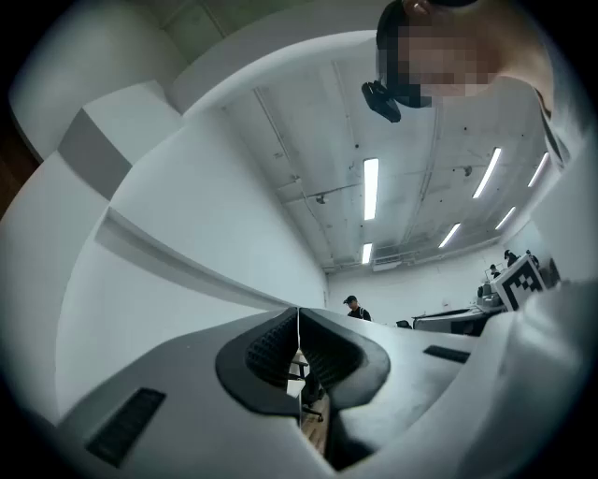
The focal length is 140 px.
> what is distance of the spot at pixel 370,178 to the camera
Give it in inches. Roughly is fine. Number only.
69
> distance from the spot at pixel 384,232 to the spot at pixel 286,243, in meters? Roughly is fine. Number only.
2.98
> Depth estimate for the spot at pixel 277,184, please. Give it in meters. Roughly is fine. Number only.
2.15
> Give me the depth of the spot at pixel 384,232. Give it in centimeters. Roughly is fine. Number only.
363
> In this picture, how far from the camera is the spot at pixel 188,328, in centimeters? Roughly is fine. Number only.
73
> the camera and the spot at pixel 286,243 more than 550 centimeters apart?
no
